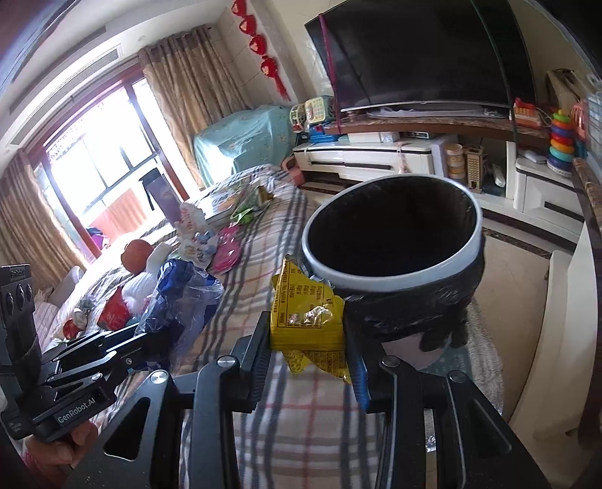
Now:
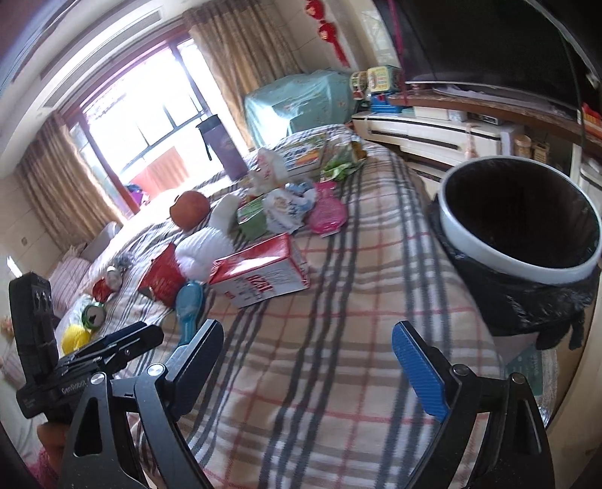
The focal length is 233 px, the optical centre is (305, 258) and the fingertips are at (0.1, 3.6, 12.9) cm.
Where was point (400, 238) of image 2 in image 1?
[272, 269]
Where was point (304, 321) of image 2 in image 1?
[201, 337]
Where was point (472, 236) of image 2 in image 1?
[317, 263]
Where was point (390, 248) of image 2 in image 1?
[264, 278]
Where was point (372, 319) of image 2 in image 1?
[240, 332]
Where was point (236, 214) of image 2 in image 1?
[166, 260]
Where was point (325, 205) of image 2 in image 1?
[226, 247]
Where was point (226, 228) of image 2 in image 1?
[157, 272]
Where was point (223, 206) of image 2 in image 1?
[157, 253]
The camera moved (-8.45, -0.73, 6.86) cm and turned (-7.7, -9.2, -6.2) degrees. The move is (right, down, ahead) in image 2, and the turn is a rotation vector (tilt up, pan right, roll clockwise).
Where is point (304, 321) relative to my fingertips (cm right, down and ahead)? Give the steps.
Match in image 1: (201, 337)
Lens distortion: too large to triangulate
Depth by eye ≈ 19.1 cm
Right of the camera = (x - centre x) * depth / focal length = (304 - 305) * 19.1 / 233 = -0.1 cm
Down from the camera = (y - centre y) * depth / focal length = (321 - 258) * 19.1 / 233 = 5.2 cm
Offset = (right, down, depth) - fingertips = (-0.1, 5.2, 19.1) - (0.1, 3.6, 12.9) = (-0.2, 1.6, 6.2) cm
Between the fingers? no
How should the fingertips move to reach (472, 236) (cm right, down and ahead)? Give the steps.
Match in image 1: (317, 263)
Lens distortion: too large to triangulate
Depth by eye ≈ 14.5 cm
Right of the camera ≈ 12.8 cm
Down from the camera ≈ -1.7 cm
Offset = (right, down, depth) - fingertips = (12.8, -1.7, 14.5) - (0.1, 3.6, 12.9) = (12.7, -5.3, 1.6) cm
Between the fingers? no
